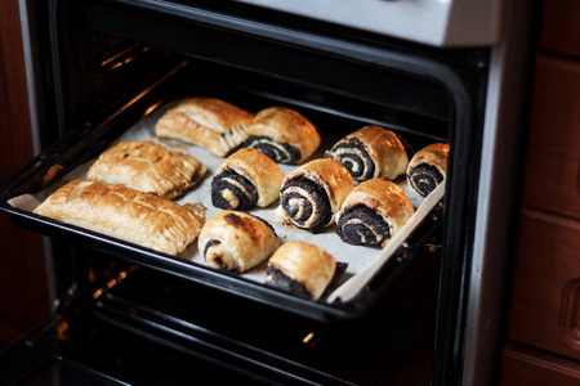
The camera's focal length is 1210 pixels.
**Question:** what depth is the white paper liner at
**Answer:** 4.2 ft

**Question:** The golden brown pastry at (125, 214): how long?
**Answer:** 0.5 ft

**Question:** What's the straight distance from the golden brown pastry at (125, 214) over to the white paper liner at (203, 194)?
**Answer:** 0.4 ft

